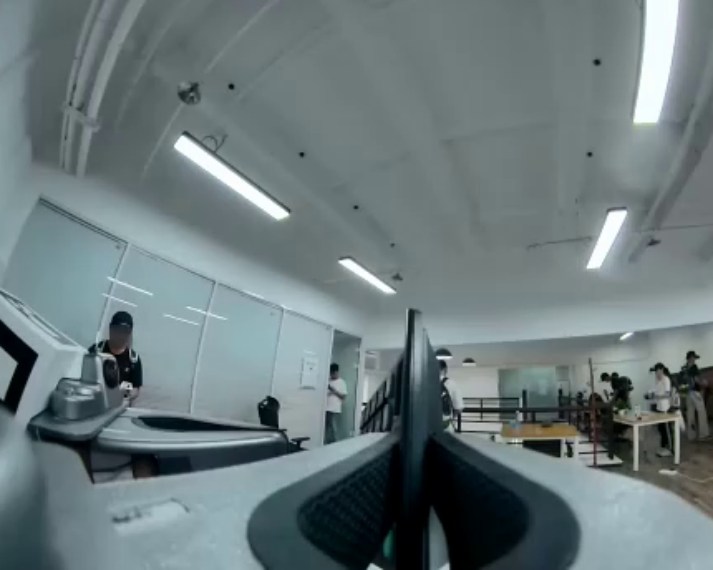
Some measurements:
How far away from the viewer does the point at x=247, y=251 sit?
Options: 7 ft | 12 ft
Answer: 12 ft
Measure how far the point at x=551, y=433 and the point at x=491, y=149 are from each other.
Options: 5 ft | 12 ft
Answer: 12 ft
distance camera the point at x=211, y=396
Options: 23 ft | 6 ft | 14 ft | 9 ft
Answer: 9 ft
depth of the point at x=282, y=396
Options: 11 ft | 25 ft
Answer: 11 ft
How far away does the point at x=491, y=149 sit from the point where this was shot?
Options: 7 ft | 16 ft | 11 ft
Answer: 7 ft
